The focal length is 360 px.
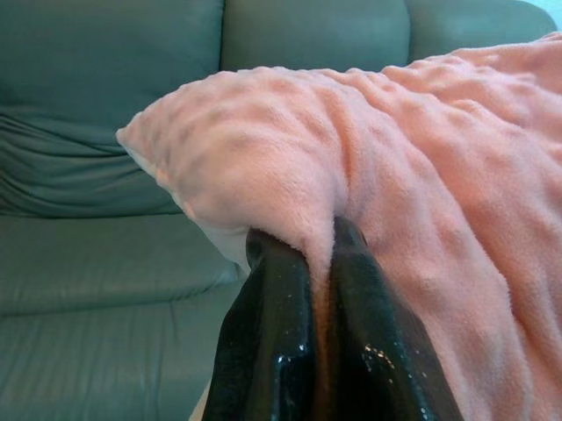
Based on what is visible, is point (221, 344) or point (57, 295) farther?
point (57, 295)

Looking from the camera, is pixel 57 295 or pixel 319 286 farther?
pixel 57 295

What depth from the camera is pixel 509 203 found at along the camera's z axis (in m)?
0.115

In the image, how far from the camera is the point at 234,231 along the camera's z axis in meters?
0.096

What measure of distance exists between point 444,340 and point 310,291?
0.046 meters

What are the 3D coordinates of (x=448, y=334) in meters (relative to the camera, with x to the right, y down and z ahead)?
(0.042, 0.032, 0.092)

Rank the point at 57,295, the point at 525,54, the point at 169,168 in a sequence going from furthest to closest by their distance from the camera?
1. the point at 57,295
2. the point at 525,54
3. the point at 169,168

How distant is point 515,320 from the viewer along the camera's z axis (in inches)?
4.07

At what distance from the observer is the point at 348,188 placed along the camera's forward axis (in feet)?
0.343

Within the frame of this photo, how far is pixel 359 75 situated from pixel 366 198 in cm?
9.2

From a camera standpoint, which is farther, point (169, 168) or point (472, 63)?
point (472, 63)

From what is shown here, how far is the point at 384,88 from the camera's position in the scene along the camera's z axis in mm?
169

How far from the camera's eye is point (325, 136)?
106 millimetres

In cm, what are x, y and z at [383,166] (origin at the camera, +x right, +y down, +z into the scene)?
(3.0, -1.3, 11.2)

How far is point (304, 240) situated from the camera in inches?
2.90

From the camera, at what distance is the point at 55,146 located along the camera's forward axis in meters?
0.769

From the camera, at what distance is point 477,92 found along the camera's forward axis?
0.529 feet

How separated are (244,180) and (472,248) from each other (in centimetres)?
7.1

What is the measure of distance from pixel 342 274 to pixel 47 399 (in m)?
0.557

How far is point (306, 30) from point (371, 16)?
0.194m

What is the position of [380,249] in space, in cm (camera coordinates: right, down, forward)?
(2.7, 1.2, 10.3)

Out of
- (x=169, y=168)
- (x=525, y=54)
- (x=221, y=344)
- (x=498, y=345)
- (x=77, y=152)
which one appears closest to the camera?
(x=221, y=344)
